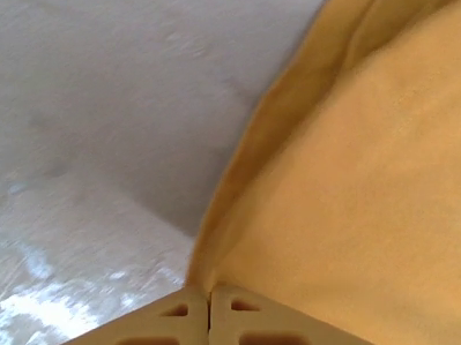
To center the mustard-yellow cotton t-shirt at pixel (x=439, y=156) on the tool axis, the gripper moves 7.5 cm to the right and 0.4 cm up.
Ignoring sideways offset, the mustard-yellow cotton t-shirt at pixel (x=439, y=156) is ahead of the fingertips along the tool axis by 6.0 cm.
